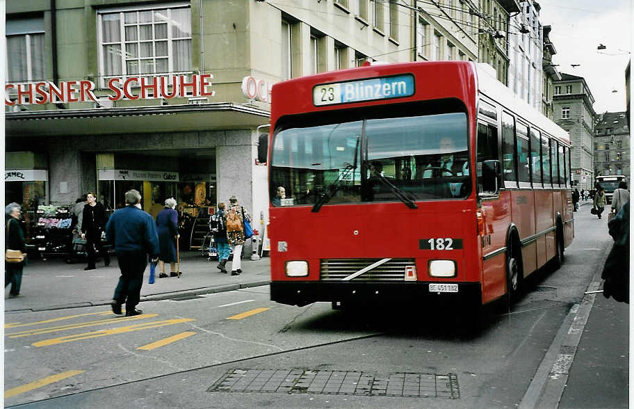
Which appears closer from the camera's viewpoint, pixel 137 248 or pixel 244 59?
pixel 137 248

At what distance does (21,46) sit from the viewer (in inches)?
623

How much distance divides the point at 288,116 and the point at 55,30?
1207 cm

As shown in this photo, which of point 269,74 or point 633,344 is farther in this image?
point 269,74

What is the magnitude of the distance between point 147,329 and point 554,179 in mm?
8647

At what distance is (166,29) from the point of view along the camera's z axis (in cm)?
1755

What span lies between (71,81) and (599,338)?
14.1m

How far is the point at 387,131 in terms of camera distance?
725 centimetres

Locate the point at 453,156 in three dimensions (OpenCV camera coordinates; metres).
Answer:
(1.47, -0.51, 6.98)

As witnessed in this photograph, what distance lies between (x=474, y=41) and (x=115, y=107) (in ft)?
70.2

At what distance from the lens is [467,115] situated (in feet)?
23.0

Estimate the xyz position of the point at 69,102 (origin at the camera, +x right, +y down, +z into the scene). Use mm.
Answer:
(-6331, -2609, 16562)

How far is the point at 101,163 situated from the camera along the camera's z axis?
1914 centimetres

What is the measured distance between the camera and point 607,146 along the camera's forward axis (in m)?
8.90

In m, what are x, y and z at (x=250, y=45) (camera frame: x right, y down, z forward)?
(-1.73, -4.15, 16.89)

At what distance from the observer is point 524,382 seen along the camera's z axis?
5602 millimetres

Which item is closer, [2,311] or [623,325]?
[2,311]

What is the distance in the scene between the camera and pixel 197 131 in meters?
18.2

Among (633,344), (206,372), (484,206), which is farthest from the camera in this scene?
(484,206)

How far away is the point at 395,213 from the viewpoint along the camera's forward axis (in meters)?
7.16

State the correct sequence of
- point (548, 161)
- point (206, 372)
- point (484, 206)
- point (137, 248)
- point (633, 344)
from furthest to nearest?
point (548, 161)
point (137, 248)
point (484, 206)
point (206, 372)
point (633, 344)

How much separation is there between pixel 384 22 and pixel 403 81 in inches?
751

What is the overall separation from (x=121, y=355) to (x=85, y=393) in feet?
4.53
